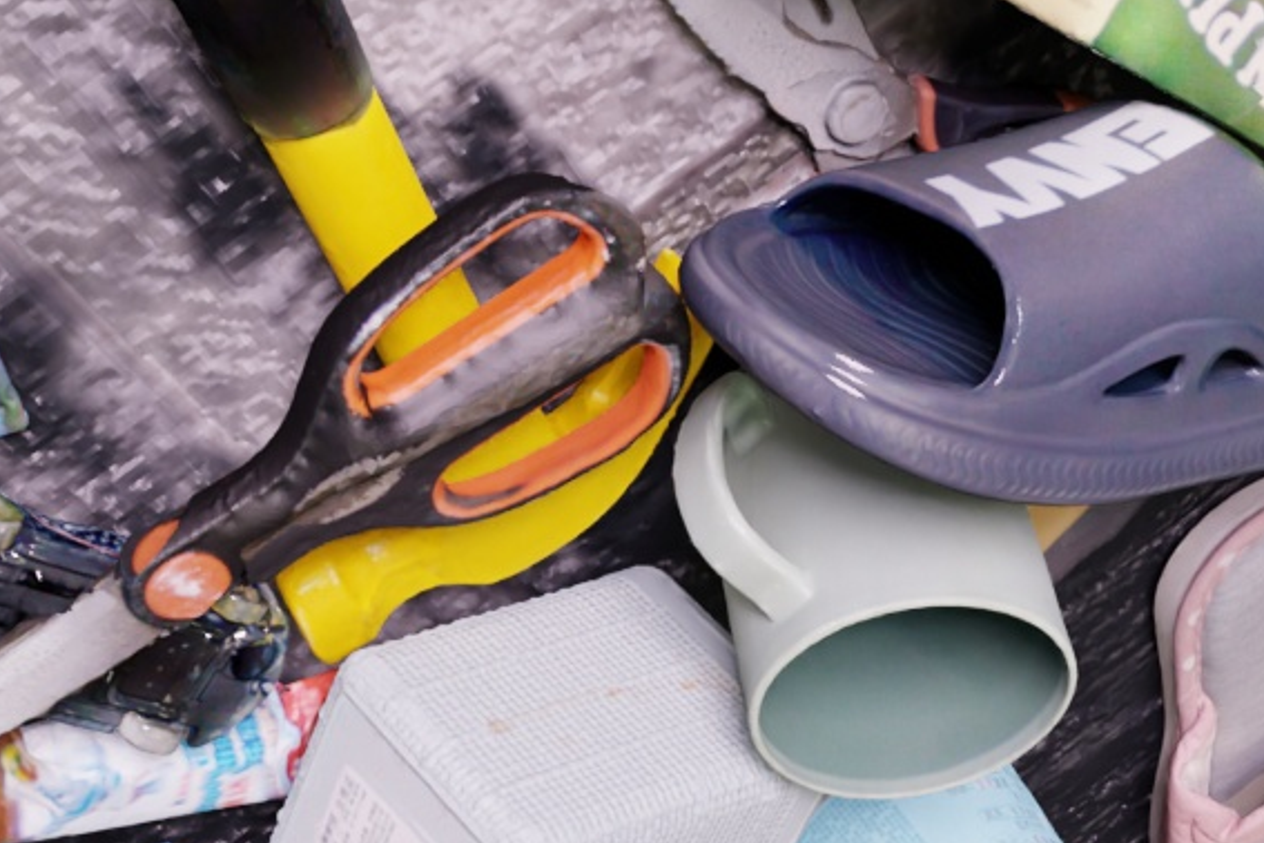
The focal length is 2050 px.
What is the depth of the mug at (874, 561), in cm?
52.7
